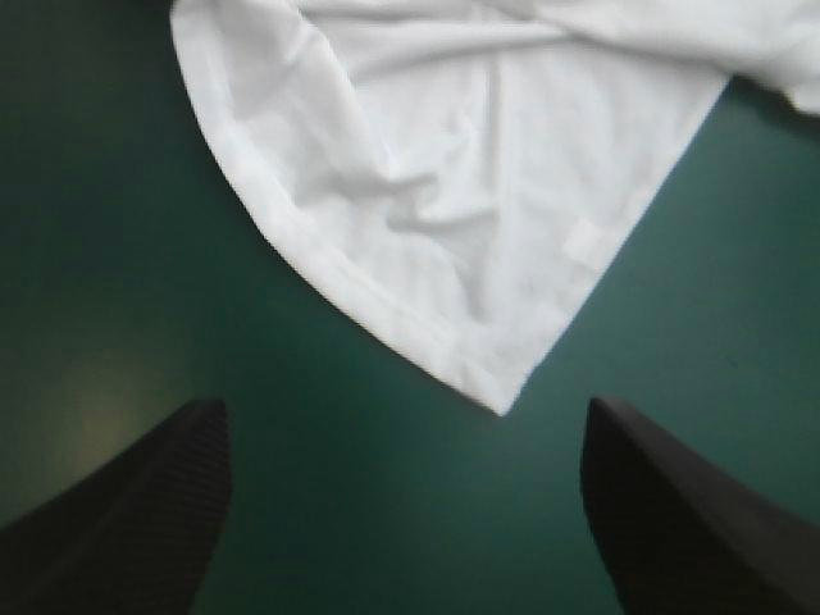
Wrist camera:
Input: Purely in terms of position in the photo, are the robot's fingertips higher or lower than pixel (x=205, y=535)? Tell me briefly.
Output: The robot's fingertips are higher in the photo.
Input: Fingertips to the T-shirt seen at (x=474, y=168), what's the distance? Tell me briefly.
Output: From the fingertips, the distance to the T-shirt seen at (x=474, y=168) comes to 0.204 m.
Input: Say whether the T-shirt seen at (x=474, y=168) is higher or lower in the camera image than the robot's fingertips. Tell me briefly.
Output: The T-shirt seen at (x=474, y=168) is higher in the camera image.
